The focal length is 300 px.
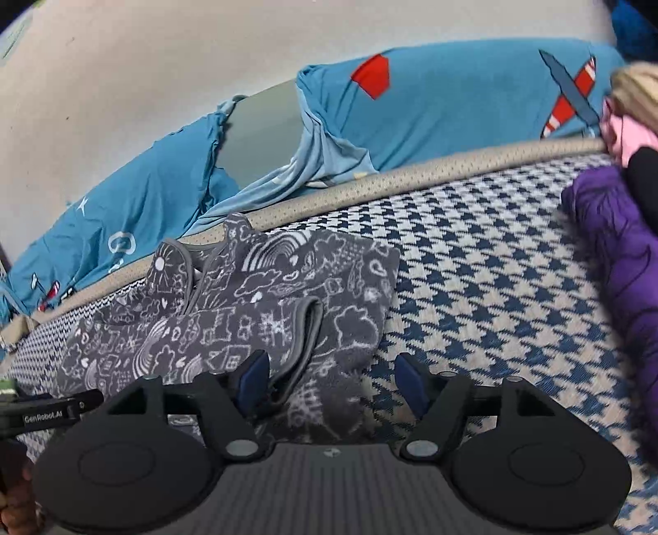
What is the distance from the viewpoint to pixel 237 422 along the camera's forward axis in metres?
0.07

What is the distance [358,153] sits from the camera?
0.35 metres

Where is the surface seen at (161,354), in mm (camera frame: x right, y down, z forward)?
(-150, 61, 238)

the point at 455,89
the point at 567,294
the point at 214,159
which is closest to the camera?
the point at 567,294

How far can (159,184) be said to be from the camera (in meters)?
0.40

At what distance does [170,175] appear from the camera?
39.1 centimetres

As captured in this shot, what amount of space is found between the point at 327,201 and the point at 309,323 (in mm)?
198

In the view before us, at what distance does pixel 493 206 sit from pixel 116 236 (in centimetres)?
57.0

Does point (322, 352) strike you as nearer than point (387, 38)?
Yes

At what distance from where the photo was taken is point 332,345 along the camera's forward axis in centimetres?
18.4

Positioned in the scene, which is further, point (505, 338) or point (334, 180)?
point (334, 180)

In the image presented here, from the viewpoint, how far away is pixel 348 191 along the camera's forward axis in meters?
0.35

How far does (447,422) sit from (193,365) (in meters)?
0.21

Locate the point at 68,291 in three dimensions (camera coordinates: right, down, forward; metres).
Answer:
(-0.573, 0.014, 0.486)

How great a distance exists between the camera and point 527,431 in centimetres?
5.4

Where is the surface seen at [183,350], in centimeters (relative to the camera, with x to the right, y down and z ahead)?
(-12.3, 5.5, 23.2)

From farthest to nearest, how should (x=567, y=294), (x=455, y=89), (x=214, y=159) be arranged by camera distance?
1. (x=214, y=159)
2. (x=455, y=89)
3. (x=567, y=294)

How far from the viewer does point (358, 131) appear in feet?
1.14

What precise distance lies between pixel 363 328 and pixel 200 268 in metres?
0.24

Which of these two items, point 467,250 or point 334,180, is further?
point 334,180

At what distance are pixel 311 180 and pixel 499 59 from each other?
0.32 meters

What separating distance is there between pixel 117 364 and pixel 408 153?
0.42 meters

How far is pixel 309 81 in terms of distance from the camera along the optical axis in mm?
334
